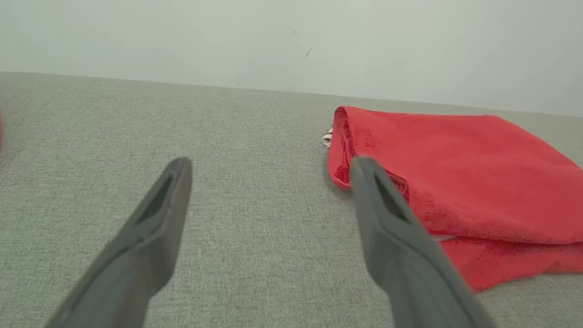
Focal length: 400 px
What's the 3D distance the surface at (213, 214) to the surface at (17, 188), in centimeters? About 13 centimeters
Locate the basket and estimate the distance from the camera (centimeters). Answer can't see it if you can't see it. can't see it
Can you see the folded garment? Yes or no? Yes
